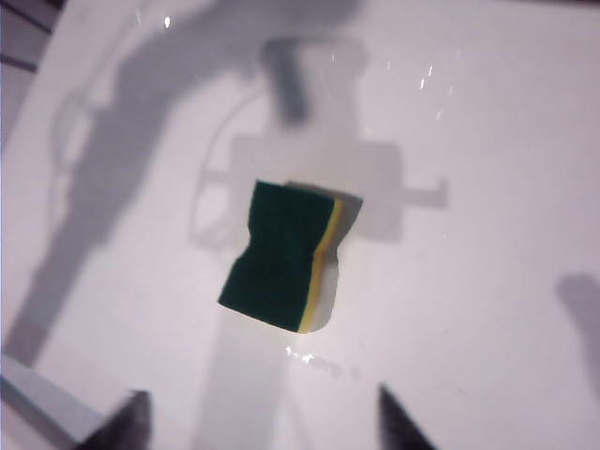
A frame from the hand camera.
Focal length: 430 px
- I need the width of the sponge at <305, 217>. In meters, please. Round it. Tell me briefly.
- A gripper closing on the sponge at <305, 217> needs an opening of about 0.06 m.
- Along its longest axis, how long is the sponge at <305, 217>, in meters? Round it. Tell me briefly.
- Tip to tip, the sponge at <305, 217> measures about 0.10 m.
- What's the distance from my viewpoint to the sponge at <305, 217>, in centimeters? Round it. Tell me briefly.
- The sponge at <305, 217> lies at roughly 31 cm from the camera.
